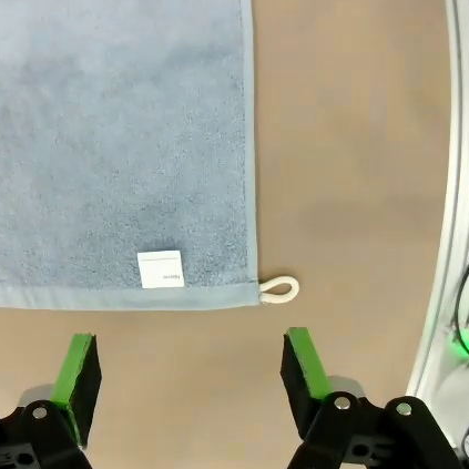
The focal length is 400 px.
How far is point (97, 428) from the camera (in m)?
0.347
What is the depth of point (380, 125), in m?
0.265
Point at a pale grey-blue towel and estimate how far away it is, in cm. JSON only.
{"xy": [62, 106], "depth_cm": 27.0}
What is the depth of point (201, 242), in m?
0.294
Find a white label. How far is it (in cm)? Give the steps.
Position in the image: (161, 267)
Endpoints: (140, 272), (181, 268)
Size in the image = sqrt((181 - 140)^2 + (272 - 268)^2) = 41 px
True size ≈ 3.1 cm
Depth = focal length * true size / size in the image = 400 * 3.1 / 41 = 30.2 cm
